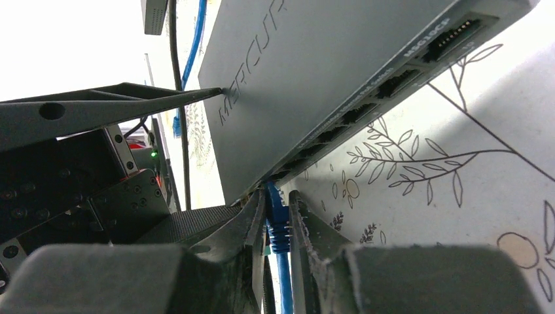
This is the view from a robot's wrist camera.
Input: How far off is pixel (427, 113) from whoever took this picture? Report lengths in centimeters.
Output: approx. 8.4 cm
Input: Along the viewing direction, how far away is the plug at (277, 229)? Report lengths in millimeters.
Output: approx. 137 mm
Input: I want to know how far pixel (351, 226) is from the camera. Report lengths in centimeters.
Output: approx. 11.8 cm
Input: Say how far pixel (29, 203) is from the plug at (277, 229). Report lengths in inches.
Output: approx. 4.8 in
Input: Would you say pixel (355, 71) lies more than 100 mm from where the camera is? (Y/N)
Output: N
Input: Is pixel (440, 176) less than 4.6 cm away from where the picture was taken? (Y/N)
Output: N
